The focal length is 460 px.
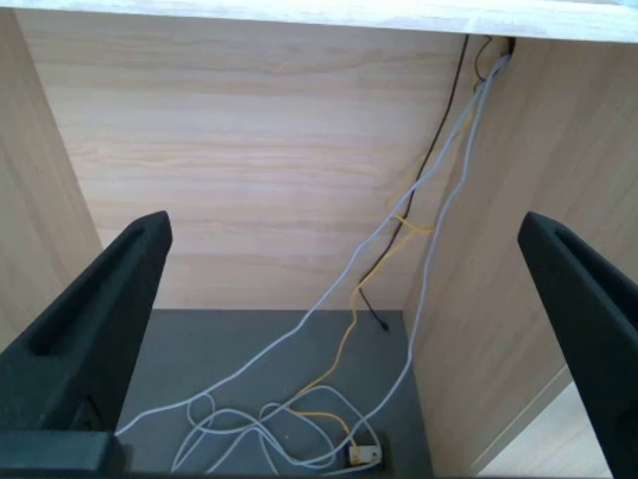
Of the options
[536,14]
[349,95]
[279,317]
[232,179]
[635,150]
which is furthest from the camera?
[279,317]

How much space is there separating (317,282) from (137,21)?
66.1 centimetres

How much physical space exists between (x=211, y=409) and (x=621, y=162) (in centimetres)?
89.2

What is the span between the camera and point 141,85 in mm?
777

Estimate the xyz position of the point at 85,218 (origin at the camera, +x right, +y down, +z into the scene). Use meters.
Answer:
(-0.457, -0.040, 0.933)

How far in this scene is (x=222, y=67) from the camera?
761 mm

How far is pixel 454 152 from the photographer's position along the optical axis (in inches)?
34.31

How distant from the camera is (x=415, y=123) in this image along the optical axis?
0.84 meters

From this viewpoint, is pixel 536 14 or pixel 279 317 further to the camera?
pixel 279 317

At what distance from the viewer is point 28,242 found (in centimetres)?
73.5

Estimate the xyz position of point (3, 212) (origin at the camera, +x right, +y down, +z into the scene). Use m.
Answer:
(-0.448, -0.037, 0.675)

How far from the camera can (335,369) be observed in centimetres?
110.8

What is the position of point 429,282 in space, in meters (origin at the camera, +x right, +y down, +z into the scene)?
(0.241, 0.097, 1.029)

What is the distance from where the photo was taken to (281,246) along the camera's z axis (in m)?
1.05

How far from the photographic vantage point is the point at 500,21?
0.24 meters

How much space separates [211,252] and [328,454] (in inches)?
19.64

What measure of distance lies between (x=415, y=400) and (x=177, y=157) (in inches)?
28.96

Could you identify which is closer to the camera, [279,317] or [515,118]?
[515,118]

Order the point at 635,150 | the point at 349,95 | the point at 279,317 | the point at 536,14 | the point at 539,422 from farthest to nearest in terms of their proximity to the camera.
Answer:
the point at 279,317, the point at 349,95, the point at 539,422, the point at 635,150, the point at 536,14

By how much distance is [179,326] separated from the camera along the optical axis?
115.3 cm

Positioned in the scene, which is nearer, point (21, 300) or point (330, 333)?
point (21, 300)

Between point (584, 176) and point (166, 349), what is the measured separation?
93.0 centimetres

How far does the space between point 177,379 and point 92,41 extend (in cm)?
70.9
